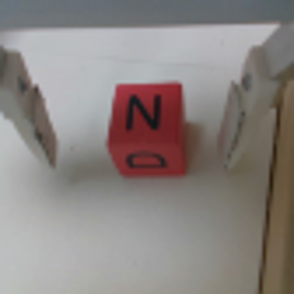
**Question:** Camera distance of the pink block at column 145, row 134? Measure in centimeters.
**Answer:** 16.6 centimeters

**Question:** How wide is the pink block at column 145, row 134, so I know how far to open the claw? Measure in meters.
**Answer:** 0.032 meters

